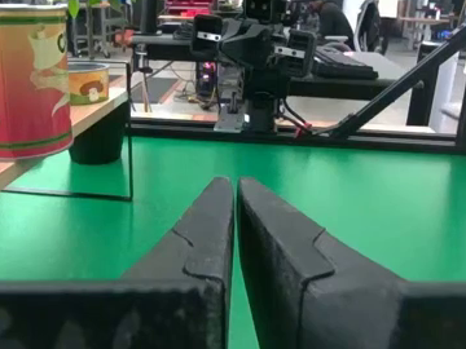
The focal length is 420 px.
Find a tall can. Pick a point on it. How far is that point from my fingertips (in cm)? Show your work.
Where the fingertips would meet: at (235, 194), depth ≈ 11.0 cm
Tall can: at (13, 32), depth ≈ 25.4 cm
Forward = object depth - fingertip depth = 25.4 - 11.0 = 14.4 cm
Right of the fingertips ≈ -12.1 cm
Down from the fingertips ≈ -7.3 cm
Straight-line distance = √(forward² + right² + down²) = √(14.4² + (-12.1)² + (-7.3)²) = 20.2 cm
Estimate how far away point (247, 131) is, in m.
0.78
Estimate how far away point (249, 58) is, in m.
0.57
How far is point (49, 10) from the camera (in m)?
0.27
